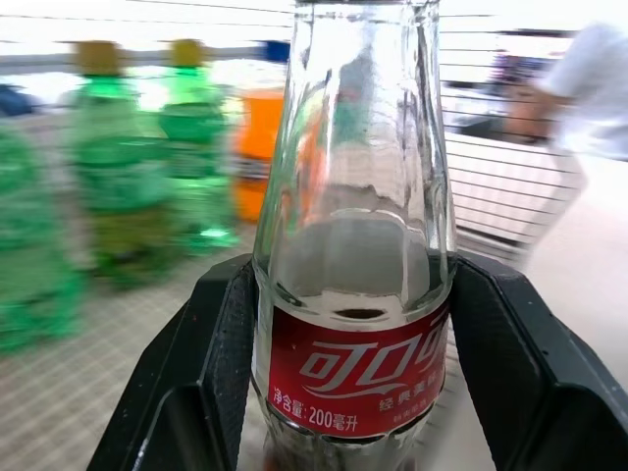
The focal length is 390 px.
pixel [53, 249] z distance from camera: 0.20 metres
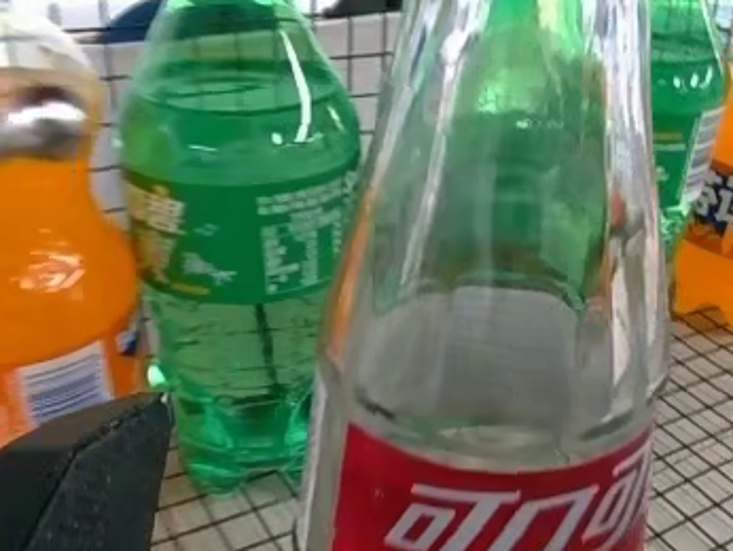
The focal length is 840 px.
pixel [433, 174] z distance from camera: 0.10 metres
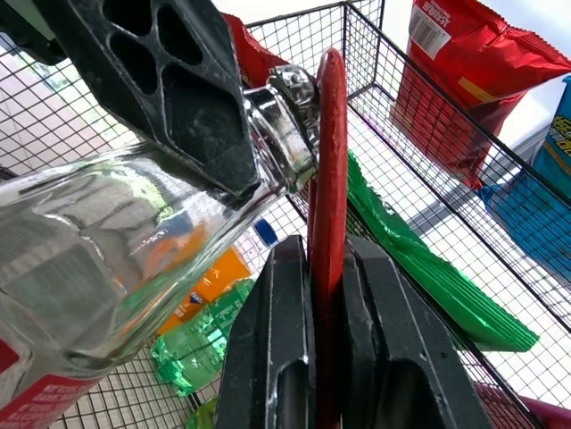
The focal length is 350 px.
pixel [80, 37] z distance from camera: 0.06 metres
